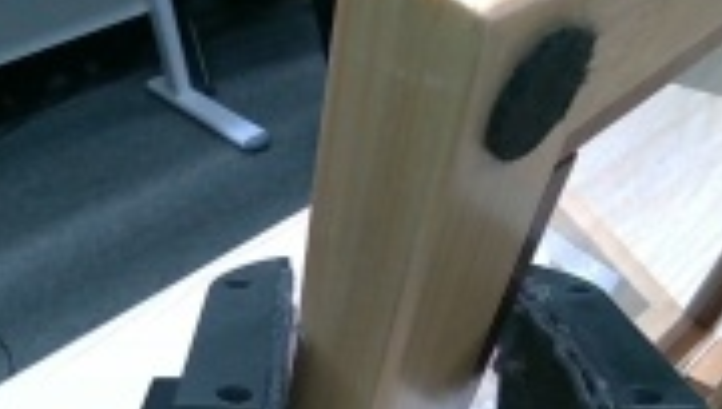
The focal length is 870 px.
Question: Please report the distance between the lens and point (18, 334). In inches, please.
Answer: Roughly 60.9 in from the viewpoint.

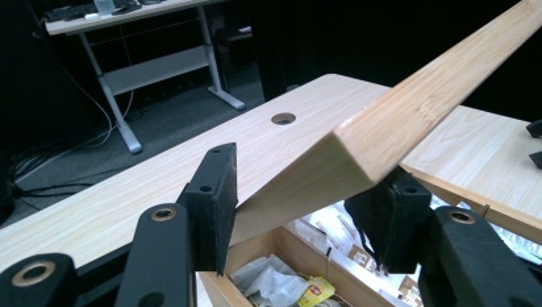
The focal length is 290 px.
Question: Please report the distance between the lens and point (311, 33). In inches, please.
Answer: Roughly 62.1 in from the viewpoint.

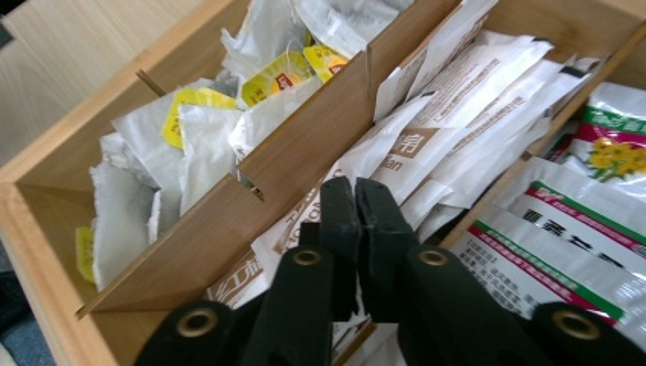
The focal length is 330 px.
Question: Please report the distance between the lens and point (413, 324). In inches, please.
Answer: Roughly 2.6 in from the viewpoint.

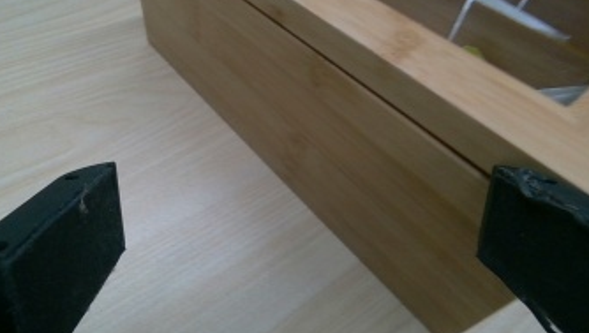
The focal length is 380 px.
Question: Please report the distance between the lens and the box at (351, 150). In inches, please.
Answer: Roughly 5.3 in from the viewpoint.

